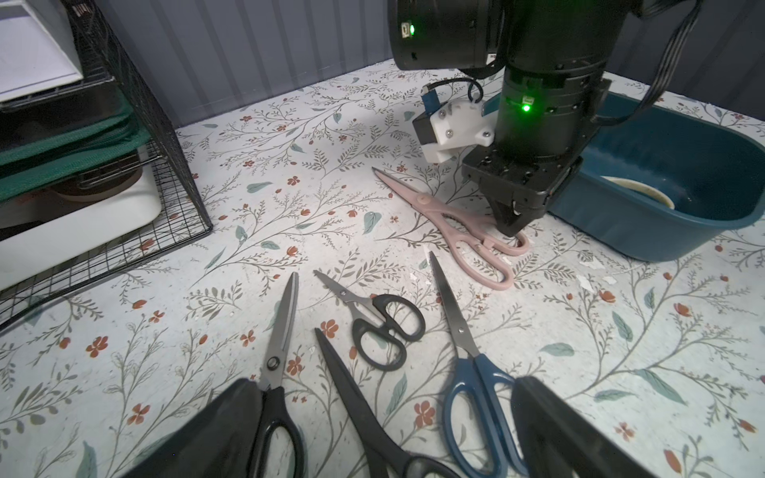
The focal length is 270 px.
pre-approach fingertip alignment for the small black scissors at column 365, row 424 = 1.2 cm to the left, 10.0 cm down
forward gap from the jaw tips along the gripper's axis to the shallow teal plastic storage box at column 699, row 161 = 22.0 cm
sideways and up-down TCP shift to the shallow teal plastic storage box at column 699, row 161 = 33.1 cm to the right, 2.9 cm up
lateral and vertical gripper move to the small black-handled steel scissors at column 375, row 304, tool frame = 0.6 cm to the left, 6.7 cm down
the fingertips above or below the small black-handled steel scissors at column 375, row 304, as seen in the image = below
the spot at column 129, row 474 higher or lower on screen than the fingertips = lower
